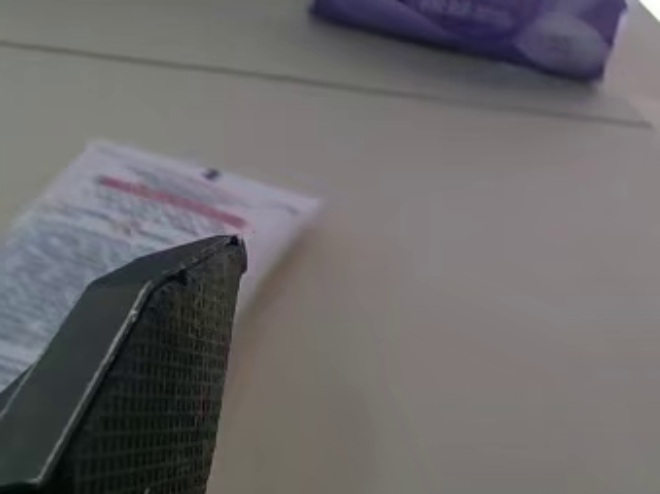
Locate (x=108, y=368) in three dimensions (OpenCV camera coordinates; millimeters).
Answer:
(-18, 10, 67)

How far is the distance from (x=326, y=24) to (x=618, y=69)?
14.8cm

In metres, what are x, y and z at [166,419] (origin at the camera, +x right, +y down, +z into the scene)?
(-0.015, 0.016, 0.077)

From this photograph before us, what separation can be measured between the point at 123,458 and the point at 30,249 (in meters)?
0.116

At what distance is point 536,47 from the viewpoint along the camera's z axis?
0.334 m

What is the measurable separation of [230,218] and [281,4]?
0.607ft

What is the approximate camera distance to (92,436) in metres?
0.064

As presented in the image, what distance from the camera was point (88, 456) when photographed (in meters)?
0.063

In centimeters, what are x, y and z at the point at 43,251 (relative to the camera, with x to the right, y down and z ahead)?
(-6.0, 0.1, 17.4)

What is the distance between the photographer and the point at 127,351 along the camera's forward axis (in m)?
0.070

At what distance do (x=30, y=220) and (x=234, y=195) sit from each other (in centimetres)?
4.9

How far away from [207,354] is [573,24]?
0.285 m

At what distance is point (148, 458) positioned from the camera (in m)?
0.073

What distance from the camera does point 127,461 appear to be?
2.72 inches

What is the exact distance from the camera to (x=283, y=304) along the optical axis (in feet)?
0.584

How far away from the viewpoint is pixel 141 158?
0.212 m

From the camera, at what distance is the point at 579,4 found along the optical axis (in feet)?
1.046

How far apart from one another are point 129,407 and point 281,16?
0.967ft
